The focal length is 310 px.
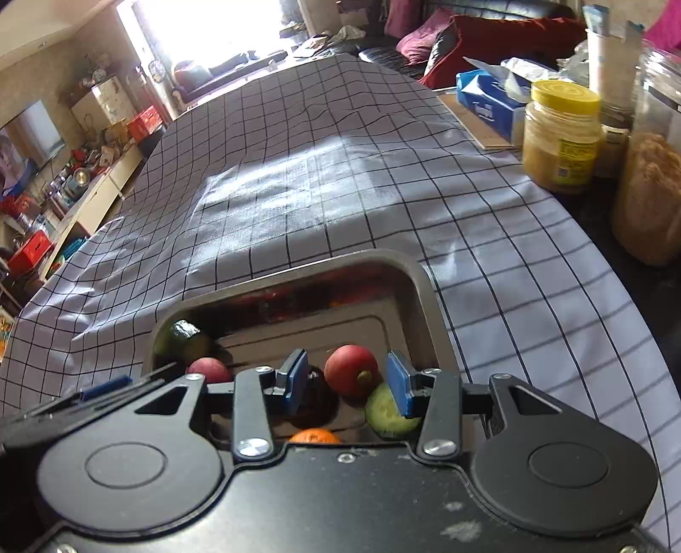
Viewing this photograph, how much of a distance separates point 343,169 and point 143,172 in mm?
484

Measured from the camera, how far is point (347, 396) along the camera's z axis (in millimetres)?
215

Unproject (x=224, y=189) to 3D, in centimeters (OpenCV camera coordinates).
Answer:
(-17.7, -12.5, 41.6)

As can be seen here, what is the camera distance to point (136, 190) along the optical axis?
551 mm

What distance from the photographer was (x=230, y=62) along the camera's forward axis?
10.825 ft

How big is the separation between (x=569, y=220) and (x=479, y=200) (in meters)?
0.096

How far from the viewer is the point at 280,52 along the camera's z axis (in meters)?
3.176

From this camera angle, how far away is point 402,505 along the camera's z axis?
42 mm

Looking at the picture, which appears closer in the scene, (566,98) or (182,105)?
(566,98)

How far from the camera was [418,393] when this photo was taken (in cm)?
8.9

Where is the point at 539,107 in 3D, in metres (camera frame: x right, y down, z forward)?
(0.185, -0.166, 0.236)

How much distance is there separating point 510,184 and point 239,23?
443.3cm

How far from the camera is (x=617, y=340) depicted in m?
0.178

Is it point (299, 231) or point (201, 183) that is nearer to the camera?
point (299, 231)

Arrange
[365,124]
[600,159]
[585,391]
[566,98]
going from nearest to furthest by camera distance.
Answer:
[585,391], [566,98], [600,159], [365,124]

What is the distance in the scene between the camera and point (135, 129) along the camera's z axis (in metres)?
2.720

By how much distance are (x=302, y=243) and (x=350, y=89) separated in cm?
35.7

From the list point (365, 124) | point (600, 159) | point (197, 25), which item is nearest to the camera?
point (600, 159)

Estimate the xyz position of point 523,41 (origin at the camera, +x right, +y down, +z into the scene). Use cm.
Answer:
(42.4, -57.6, 52.3)

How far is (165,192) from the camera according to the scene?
1.703ft

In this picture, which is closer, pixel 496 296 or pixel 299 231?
pixel 496 296

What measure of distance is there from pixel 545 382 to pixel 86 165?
402.0cm

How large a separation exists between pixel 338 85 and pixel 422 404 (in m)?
0.572
